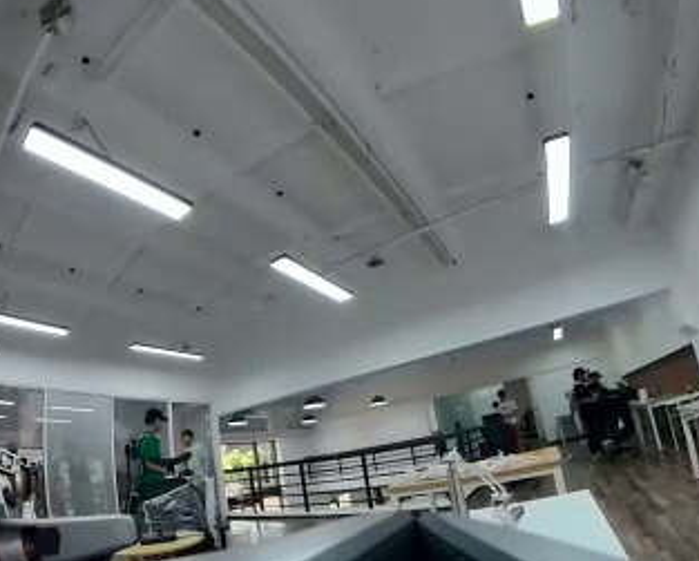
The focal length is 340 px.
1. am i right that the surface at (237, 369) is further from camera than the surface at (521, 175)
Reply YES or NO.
YES
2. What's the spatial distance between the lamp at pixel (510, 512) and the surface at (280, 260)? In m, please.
2.96
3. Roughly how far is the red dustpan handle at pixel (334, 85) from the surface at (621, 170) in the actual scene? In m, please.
not in this picture
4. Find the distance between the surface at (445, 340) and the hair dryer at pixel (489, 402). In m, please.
not in view
